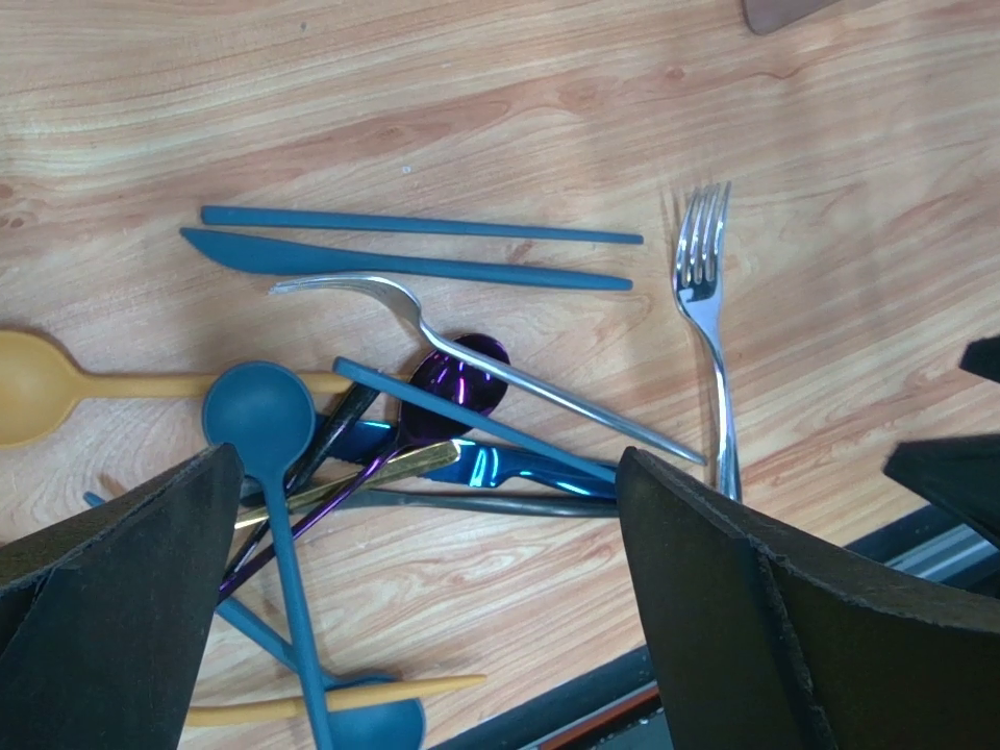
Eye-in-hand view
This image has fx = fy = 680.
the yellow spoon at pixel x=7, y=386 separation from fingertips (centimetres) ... 17.0
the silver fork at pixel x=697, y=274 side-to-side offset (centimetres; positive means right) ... 12.4
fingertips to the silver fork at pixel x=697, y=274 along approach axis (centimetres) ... 16.2
